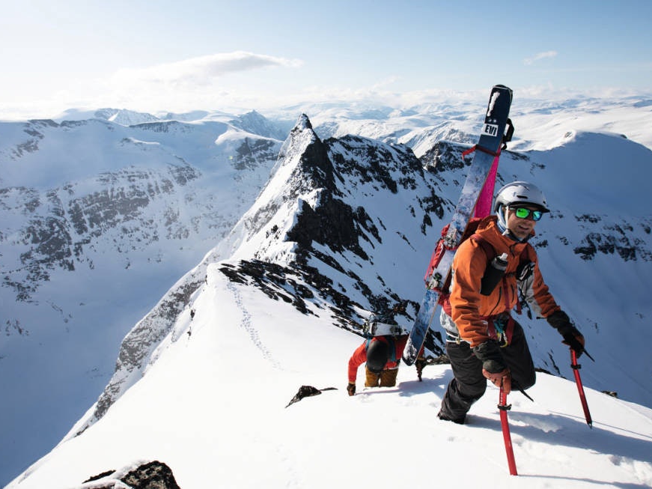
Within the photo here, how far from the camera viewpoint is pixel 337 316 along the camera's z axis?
24.5 metres

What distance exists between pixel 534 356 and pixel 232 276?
5068 cm

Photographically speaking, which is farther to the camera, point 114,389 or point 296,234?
point 114,389

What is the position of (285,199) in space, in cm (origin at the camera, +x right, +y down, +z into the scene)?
(-764, -833, 6069)

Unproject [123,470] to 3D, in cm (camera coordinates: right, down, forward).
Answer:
(-249, 277, 390)

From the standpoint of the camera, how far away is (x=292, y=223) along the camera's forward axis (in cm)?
3897

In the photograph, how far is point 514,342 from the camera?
499 centimetres

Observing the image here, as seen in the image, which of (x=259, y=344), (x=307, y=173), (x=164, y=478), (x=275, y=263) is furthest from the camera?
(x=307, y=173)

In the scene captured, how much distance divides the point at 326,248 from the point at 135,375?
32.4 m

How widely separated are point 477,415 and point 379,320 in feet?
9.09

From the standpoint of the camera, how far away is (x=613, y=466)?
3.79m

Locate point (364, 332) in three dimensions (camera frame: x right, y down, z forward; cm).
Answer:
(87, 201, 752)

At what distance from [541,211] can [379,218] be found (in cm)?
6168

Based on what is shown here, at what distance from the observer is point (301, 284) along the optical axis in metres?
28.8

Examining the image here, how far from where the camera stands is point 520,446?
4372mm

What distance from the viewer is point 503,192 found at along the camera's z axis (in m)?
4.74

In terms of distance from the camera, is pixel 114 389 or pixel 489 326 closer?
pixel 489 326

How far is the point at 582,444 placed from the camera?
14.0 feet

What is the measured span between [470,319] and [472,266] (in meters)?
0.67

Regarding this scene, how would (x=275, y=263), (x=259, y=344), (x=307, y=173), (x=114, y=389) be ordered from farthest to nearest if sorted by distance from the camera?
(x=307, y=173) > (x=114, y=389) > (x=275, y=263) > (x=259, y=344)

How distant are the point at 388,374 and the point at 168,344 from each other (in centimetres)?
2941

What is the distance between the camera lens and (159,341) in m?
51.4

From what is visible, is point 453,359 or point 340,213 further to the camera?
point 340,213
